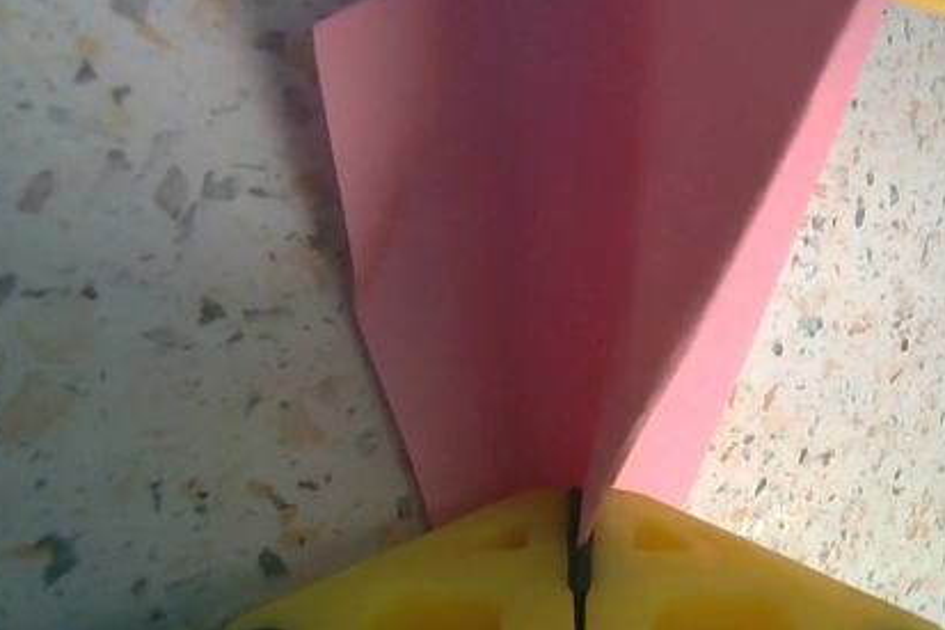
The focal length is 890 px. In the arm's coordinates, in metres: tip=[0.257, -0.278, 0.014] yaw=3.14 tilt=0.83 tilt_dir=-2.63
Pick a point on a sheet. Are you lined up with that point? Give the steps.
Sheet: pixel (570, 117)
Spot straight below the gripper: (549, 521)
Error right in the picture ≈ -0.006 m, after correcting for the viewing angle (in raw pixels, the point is right of the landing spot)
Error up in the picture ≈ 0.044 m
Picture right, in the arm's axes = (cos(yaw), sin(yaw)) = (cos(3.14), sin(3.14)) = (-1.000, 0.002)
Picture up, in the arm's axes = (-sin(yaw), cos(yaw)) = (-0.002, -1.000)
Move = error right * picture right + error up * picture up = -0.006 * (-1.000, 0.002) + 0.044 * (-0.002, -1.000) = (0.006, -0.044) m
New position = tip + move = (0.257, -0.278) + (0.006, -0.044) = (0.263, -0.322) m
Distance to move = sqrt(0.006^2 + (-0.044)^2) = 0.044 m
Lined up (within 0.02 m)? 0.044 >= 0.02, so no
